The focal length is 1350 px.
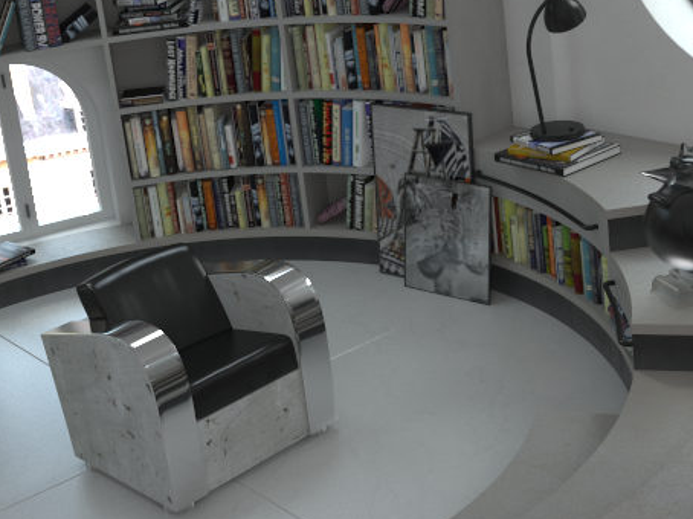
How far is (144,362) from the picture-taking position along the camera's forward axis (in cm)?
471

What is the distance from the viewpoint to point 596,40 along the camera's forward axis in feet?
20.1

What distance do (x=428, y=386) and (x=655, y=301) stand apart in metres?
1.10

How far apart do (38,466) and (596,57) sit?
300cm

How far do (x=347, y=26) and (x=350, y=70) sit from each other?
33cm

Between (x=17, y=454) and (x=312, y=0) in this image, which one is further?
(x=312, y=0)

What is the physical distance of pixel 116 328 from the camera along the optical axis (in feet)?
16.0

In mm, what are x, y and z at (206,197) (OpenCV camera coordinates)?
(-731, -322, 7068)

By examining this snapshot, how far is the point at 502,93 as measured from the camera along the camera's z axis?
6.40 m

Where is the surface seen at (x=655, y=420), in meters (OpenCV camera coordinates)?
(0.98, 0.50, 4.52)

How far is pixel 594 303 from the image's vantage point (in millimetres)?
5804

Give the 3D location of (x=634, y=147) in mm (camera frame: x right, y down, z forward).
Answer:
(1239, -493, 6002)

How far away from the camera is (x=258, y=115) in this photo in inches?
270

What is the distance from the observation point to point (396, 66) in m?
6.47

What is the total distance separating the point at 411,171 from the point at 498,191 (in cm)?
48

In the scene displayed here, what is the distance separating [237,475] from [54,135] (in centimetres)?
2934

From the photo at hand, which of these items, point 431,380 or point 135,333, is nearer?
point 135,333

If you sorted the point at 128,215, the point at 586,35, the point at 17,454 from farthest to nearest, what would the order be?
the point at 128,215, the point at 586,35, the point at 17,454

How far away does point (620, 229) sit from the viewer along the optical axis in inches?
211

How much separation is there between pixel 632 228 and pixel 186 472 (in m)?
1.95

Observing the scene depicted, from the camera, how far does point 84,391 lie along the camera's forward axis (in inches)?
200

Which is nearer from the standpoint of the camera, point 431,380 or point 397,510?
point 397,510

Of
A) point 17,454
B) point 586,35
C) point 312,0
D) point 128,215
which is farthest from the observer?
point 128,215
